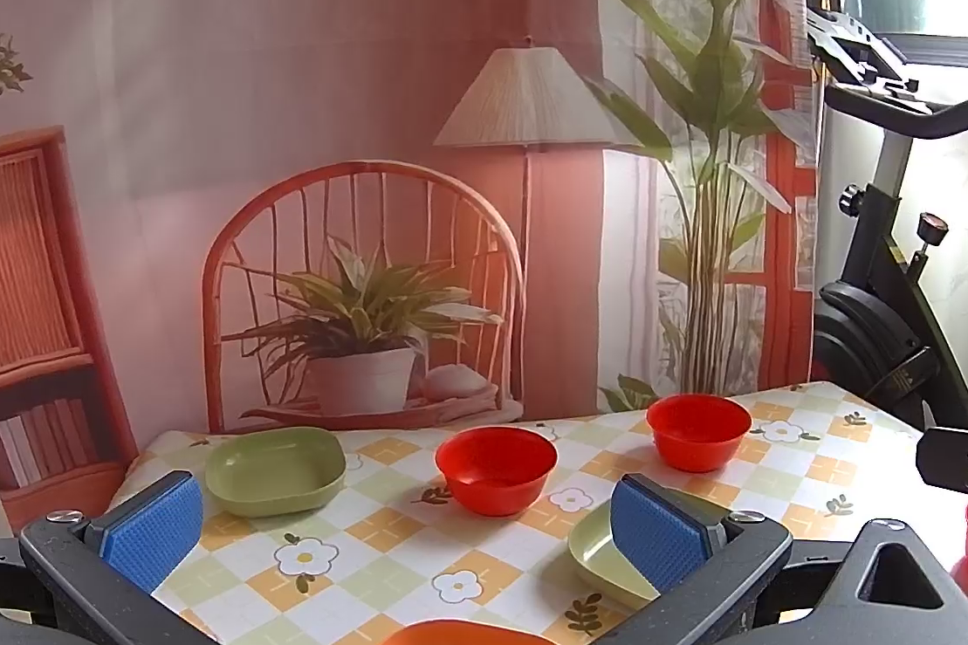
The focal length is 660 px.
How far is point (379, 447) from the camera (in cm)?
75.9
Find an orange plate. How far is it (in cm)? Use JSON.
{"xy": [433, 641], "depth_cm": 42.6}
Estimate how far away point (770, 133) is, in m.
0.837
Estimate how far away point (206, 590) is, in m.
0.518
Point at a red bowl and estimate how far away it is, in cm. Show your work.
Position in the image: (491, 460)
Edges: (440, 471), (551, 471)
Size in the image = 551 - 440 = 111 px
True size ~ 11.0 cm
Depth = focal length * true size / size in the image = 660 * 11.0 / 111 = 65.4 cm
